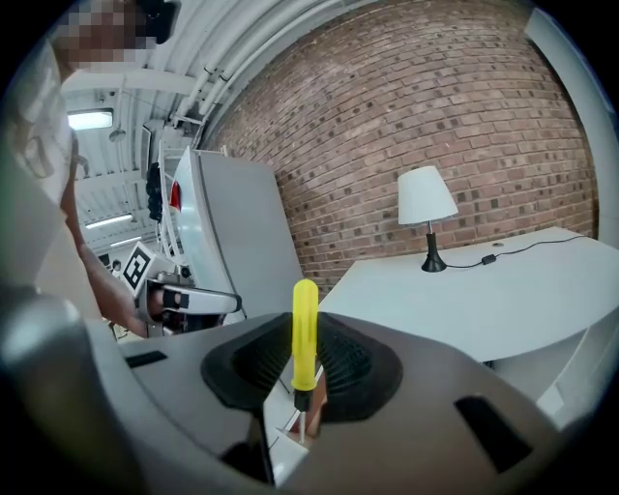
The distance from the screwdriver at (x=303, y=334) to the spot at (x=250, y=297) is 67 cm.
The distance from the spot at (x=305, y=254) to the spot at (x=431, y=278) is 79 cm.
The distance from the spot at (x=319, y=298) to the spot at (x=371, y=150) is 104 cm.
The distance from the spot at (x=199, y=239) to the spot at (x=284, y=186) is 67 cm.
